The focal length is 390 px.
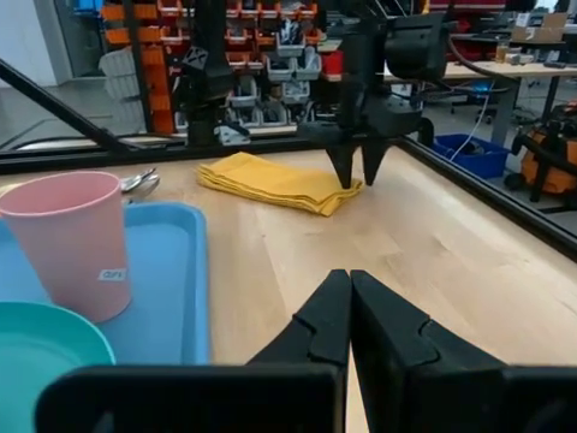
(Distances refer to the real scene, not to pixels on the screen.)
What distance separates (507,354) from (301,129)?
352mm

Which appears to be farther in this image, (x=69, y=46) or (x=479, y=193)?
(x=69, y=46)

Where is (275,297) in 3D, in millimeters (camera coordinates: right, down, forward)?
(-10, 69, 331)

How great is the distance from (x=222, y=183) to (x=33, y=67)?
470.9 centimetres

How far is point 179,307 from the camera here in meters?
0.33

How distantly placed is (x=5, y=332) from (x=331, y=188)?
356mm

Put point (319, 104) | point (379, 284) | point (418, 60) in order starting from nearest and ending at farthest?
point (379, 284) < point (418, 60) < point (319, 104)

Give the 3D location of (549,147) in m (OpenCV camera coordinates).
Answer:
(1.482, -0.392, 2.115)

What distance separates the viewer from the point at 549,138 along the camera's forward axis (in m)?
2.11

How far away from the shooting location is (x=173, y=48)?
2.16 m

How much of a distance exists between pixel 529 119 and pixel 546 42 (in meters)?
0.79

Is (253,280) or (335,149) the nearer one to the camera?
(253,280)

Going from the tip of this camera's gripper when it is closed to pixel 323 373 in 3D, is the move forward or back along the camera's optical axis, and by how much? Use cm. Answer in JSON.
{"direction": "back", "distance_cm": 7.3}

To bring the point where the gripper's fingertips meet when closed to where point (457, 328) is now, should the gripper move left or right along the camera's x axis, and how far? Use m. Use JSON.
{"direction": "right", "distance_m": 0.114}

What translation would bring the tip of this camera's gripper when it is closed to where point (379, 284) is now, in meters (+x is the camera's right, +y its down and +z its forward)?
(0.005, -0.003, -0.018)

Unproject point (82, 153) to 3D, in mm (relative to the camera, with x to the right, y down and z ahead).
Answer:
(-337, -103, 652)

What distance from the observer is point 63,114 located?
0.61 m

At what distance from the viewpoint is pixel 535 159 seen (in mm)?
2187

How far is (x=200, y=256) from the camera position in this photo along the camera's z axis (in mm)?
351

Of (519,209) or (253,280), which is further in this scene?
(519,209)

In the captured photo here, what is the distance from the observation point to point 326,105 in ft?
7.92

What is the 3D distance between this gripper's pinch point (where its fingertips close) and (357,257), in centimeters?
28.3

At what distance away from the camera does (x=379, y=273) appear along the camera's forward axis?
1.186 feet

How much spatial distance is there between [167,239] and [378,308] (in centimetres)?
37.9

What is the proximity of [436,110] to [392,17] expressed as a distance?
366.9 centimetres

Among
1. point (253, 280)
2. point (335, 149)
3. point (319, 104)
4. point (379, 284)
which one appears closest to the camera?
point (379, 284)

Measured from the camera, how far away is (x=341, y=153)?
499 millimetres
